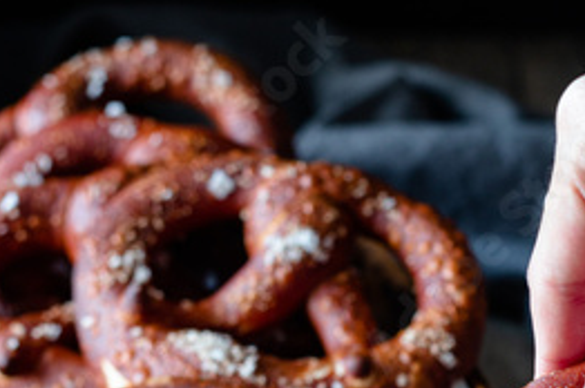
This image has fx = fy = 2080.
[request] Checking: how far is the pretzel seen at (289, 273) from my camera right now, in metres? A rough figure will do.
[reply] 0.67
